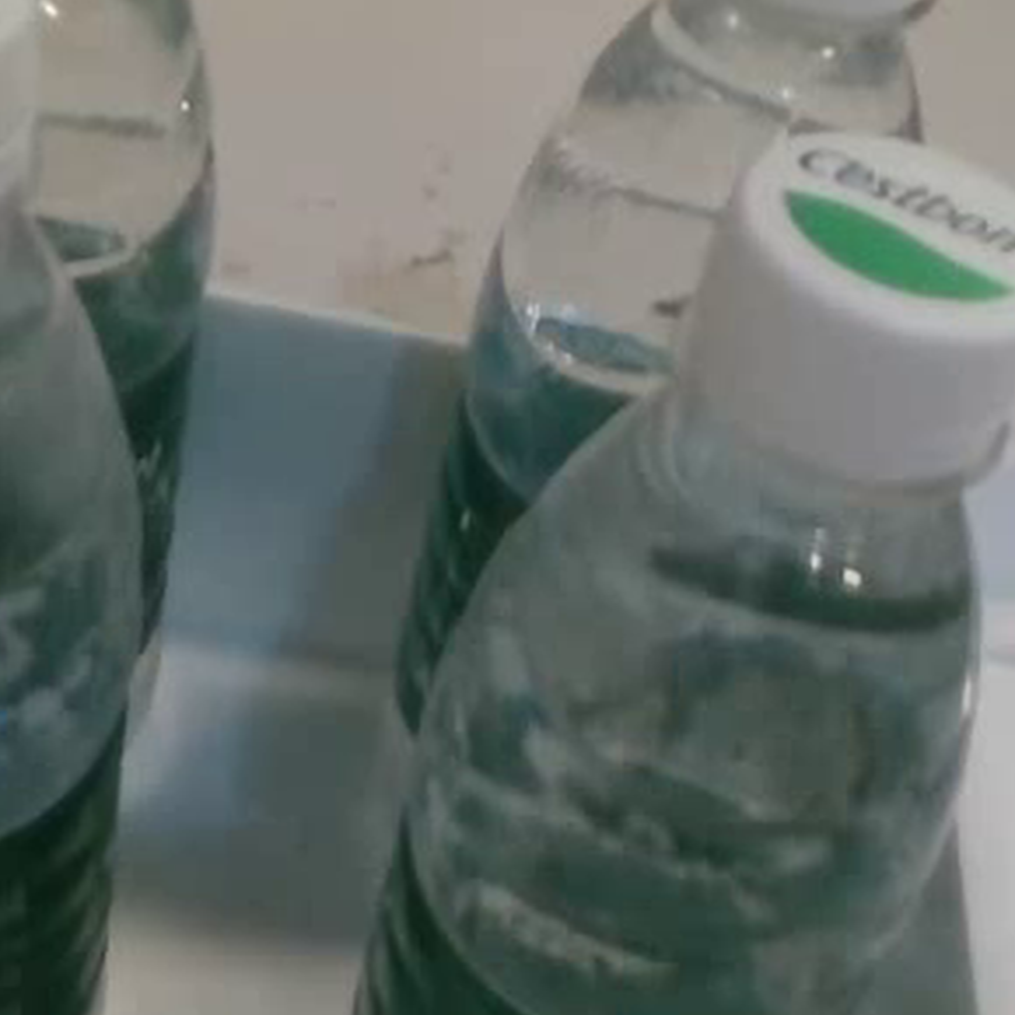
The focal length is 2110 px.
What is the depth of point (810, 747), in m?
0.214
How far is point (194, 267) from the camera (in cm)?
29.7
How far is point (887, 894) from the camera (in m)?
0.229
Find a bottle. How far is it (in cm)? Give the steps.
Location: (691, 747)
Edges: (471, 613), (941, 848)
Apparent size = √((941 - 471)² + (848 - 613)²) = 525 px
Real size ≈ 5.7 cm
Distance from the camera = focal length × real size / apparent size = 2110 × 5.7 / 525 = 22.9 cm
